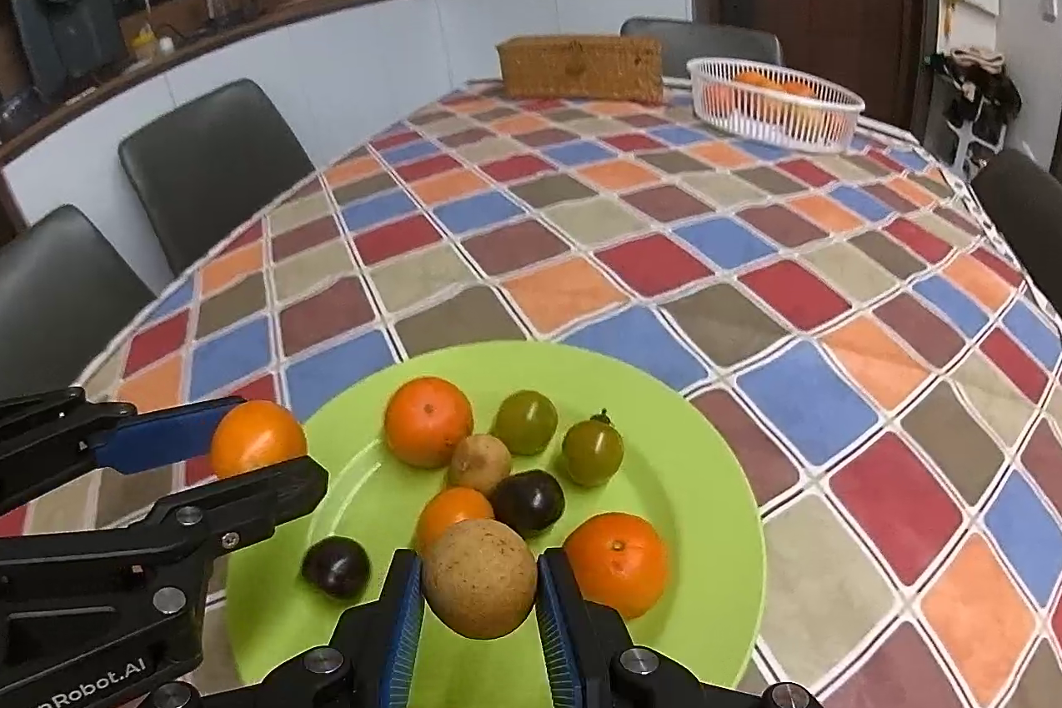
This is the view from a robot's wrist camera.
If this photo were cropped to just its left half, would most of the white basket near (x=821, y=119) survive the crop?
no

Turning the picture 90 degrees anticlockwise into portrait, which half would hold the white basket near (x=821, y=119), the top or bottom?
top

